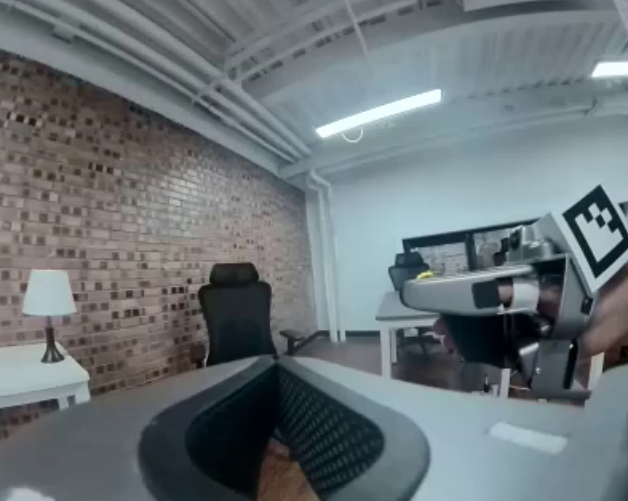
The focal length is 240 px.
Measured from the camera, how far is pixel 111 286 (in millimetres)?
1115

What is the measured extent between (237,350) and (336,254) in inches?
87.33

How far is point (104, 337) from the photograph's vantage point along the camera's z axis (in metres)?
1.031

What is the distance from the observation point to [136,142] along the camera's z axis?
1322 millimetres

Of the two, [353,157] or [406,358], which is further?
[353,157]

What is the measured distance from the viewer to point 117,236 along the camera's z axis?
1.179 m

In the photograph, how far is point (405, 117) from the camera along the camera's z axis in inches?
105.51

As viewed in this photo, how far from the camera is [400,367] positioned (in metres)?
2.306

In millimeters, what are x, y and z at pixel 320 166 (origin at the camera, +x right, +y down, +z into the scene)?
(103, -1111, 3106)

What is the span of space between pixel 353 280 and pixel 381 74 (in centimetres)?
266.1

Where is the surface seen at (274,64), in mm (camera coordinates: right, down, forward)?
(-328, -1797, 1934)

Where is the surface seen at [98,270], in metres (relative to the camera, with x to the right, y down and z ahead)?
(-1.220, 0.132, 1.051)

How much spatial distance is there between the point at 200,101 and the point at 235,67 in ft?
1.463

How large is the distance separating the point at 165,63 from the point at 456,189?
3.582 metres

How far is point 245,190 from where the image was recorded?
8.145 ft

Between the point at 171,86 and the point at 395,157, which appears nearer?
the point at 171,86

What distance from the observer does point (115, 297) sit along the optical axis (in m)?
1.133

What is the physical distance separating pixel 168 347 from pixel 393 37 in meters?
2.875

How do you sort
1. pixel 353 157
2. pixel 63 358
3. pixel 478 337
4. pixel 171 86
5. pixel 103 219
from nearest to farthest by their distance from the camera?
pixel 478 337
pixel 63 358
pixel 103 219
pixel 171 86
pixel 353 157

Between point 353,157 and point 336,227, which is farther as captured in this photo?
point 336,227

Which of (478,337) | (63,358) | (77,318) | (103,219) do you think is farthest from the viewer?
(103,219)

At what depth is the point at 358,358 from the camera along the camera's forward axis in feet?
8.844

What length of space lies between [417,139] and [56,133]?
3276mm
